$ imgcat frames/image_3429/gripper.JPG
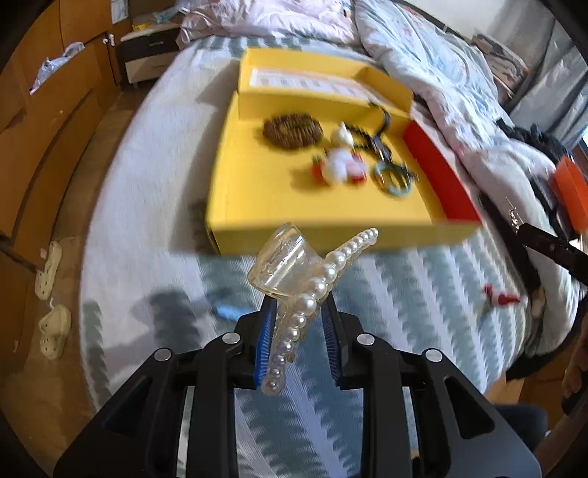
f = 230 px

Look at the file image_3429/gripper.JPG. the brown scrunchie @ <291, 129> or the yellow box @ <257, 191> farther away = brown scrunchie
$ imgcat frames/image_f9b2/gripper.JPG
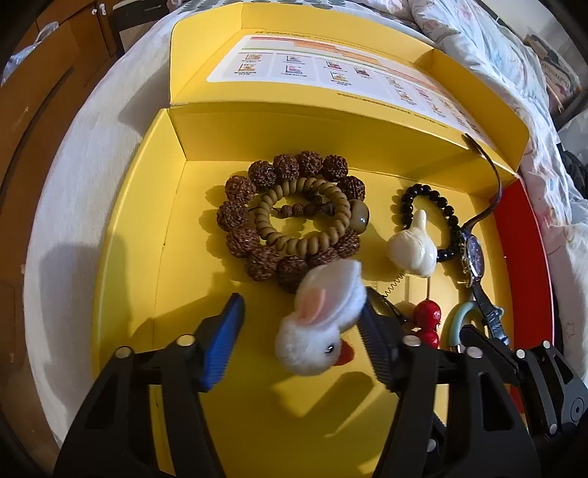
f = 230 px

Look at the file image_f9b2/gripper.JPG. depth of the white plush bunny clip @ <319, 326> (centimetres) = 8
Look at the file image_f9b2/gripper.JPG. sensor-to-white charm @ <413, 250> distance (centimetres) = 11
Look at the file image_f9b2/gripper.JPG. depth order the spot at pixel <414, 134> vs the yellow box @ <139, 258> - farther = spot at pixel <414, 134>
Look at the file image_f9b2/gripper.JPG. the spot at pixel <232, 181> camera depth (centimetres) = 13
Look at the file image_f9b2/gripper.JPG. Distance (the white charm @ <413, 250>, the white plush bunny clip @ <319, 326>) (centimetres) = 7
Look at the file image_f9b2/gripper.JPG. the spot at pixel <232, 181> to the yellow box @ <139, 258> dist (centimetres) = 7
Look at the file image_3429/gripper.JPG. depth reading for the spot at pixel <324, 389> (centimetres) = 18
